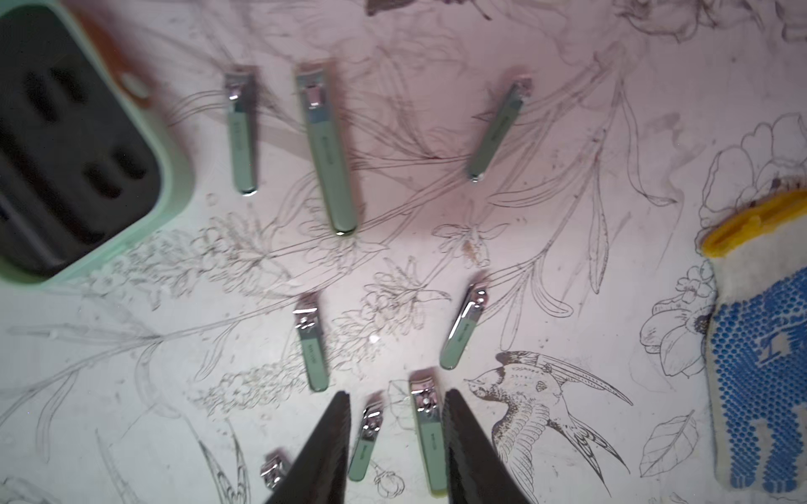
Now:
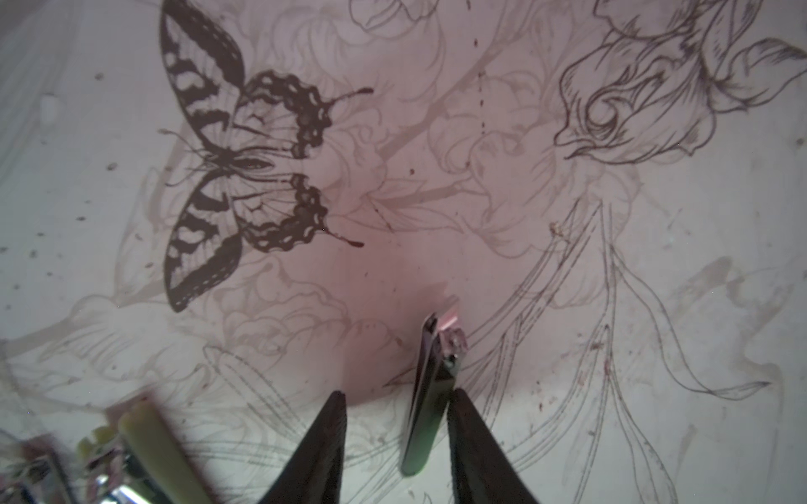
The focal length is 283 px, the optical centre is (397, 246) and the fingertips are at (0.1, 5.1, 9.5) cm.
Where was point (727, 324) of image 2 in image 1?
[666, 155]
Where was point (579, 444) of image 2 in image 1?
[567, 200]
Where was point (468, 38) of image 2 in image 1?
out of view
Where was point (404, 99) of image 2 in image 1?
out of view
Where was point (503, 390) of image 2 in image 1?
[536, 148]
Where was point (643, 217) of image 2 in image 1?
[644, 69]
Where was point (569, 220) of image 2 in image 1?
[605, 54]
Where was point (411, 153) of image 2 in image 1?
out of view
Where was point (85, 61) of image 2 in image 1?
out of view
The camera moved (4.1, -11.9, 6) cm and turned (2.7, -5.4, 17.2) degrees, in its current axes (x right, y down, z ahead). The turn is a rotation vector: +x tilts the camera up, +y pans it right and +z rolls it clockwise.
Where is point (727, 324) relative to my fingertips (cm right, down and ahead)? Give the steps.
Match in image 1: (666, 155)
Lens distortion: small
Without the rotation = (666, 155) rotated by (-2.7, 5.4, -17.2) degrees = (673, 77)
Disparity in y = 77 − 324 = -247 px
Pixels from centre = 77 − 246 = -169 px
Depth = (focal length × move down − pixels from centre × move ahead) / disparity = (283 × (-11.9) − (-169) × 6) / (-247) = (-3367.7 − (-1014)) / (-247) = -2353.7 / (-247) = 9.5 cm
Right of the camera = (x − centre x) × depth / focal length = (727 − 397) × 9.5 / 283 = 11.1 cm
Down from the camera = (y − centre y) × depth / focal length = (324 − 246) × 9.5 / 283 = 2.6 cm
From the fingertips = (right, down, depth) − fingertips = (11.1, 2.6, 9.5) − (0.1, 5.1, 9.5) = (11.0, -2.5, 0.0) cm
Between the fingers? no
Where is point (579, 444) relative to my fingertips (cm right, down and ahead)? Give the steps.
Match in image 1: (567, 200)
Lens distortion: small
Without the rotation = (567, 200) rotated by (-2.7, 5.4, -17.2) degrees = (582, 156)
Disparity in y = 156 − 444 = -288 px
Pixels from centre = 156 − 246 = -90 px
Depth = (focal length × move down − pixels from centre × move ahead) / disparity = (283 × (-11.9) − (-90) × 6) / (-288) = (-3367.7 − (-540)) / (-288) = -2827.7 / (-288) = 9.8 cm
Right of the camera ≈ 6.3 cm
Down from the camera ≈ 6.5 cm
From the fingertips = (right, down, depth) − fingertips = (6.3, 6.5, 9.8) − (0.1, 5.1, 9.5) = (6.2, 1.4, 0.3) cm
Between the fingers? no
